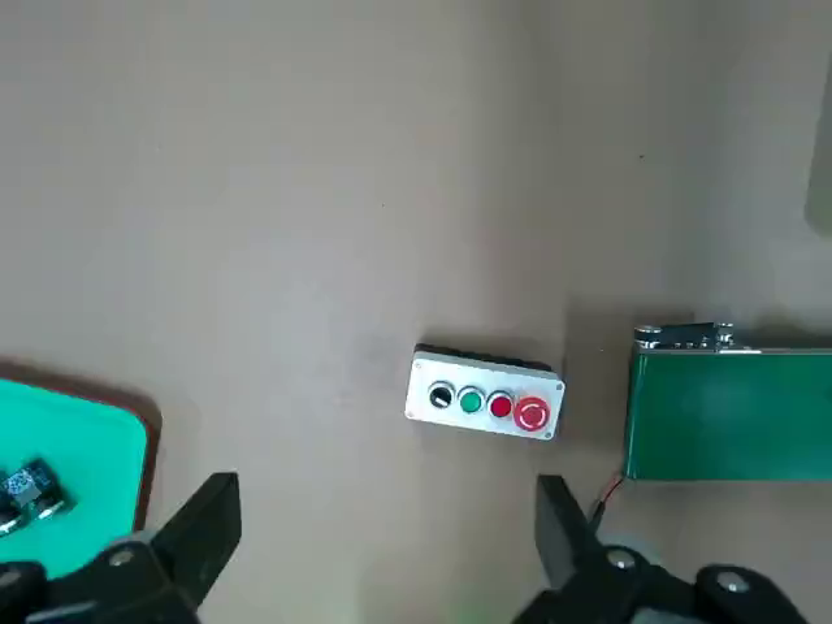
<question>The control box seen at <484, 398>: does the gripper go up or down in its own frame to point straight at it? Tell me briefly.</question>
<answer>Shift down.</answer>
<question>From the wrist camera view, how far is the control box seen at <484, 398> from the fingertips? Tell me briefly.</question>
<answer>It's 40.6 centimetres.</answer>
